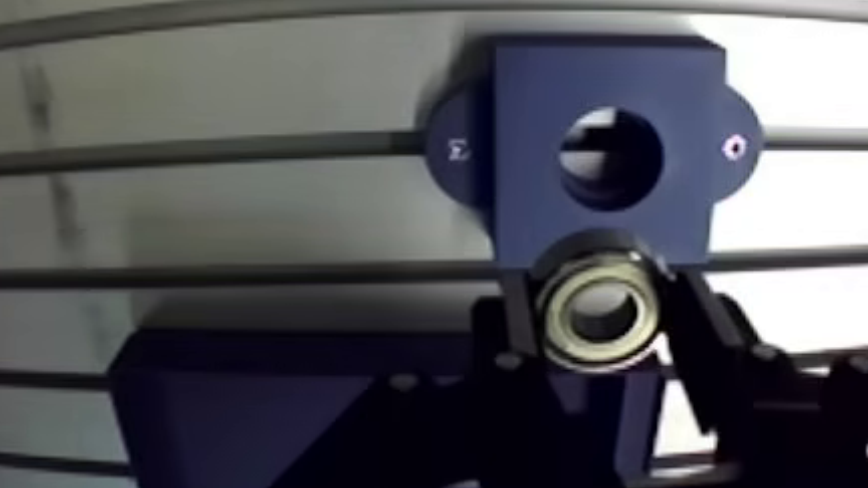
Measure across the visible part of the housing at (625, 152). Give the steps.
Physical size ≈ 11.8 cm
Endpoints: (422, 152), (758, 152)
Size in the image = 758 − 422 = 336 px
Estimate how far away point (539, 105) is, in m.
0.238
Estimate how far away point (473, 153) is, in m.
0.258
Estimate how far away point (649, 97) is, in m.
0.237
